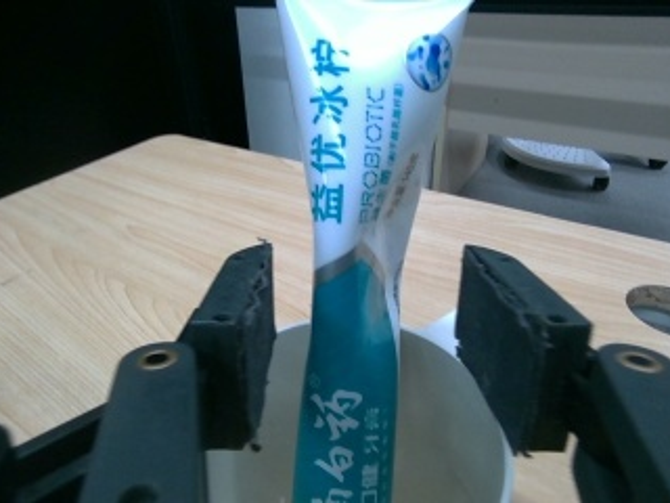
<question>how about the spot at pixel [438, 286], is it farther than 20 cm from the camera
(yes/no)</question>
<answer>Yes.</answer>
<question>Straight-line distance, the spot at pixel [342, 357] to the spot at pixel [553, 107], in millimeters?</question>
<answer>~1292 mm.</answer>
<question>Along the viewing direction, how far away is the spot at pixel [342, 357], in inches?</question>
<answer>~3.4 in.</answer>
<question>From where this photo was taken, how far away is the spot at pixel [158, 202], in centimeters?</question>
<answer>~41.5 cm.</answer>
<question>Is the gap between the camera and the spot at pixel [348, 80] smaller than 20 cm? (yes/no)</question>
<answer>Yes.</answer>
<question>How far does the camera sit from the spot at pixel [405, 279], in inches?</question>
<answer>~12.2 in.</answer>
